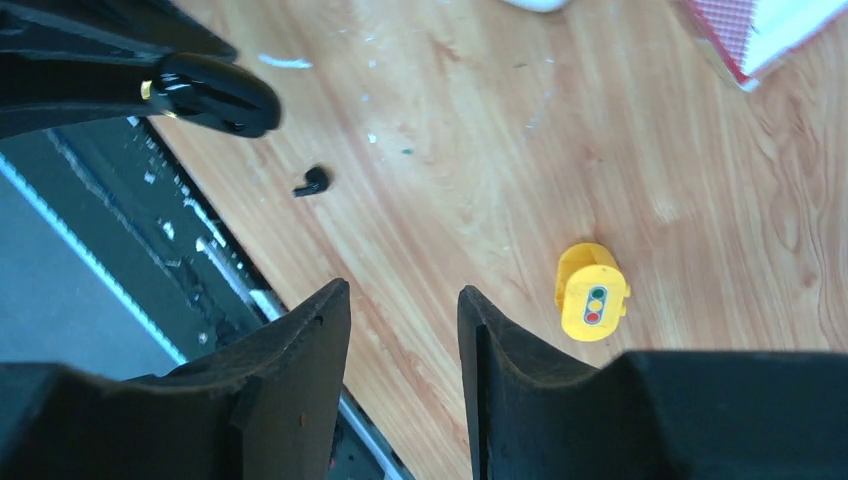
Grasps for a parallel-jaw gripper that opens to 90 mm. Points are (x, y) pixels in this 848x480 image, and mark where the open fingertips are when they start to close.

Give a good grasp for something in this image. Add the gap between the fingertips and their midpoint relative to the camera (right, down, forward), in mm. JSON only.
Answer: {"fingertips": [[541, 285], [634, 283]], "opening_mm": 65, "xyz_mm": [120, 34, 308]}

